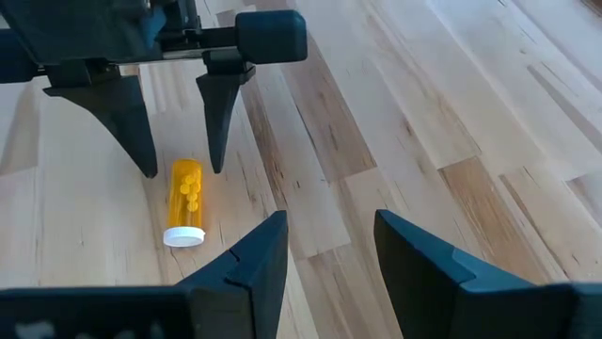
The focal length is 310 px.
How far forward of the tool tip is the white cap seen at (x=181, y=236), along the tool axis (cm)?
8.0 cm

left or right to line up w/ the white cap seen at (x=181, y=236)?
left

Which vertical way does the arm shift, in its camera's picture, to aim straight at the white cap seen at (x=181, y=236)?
down

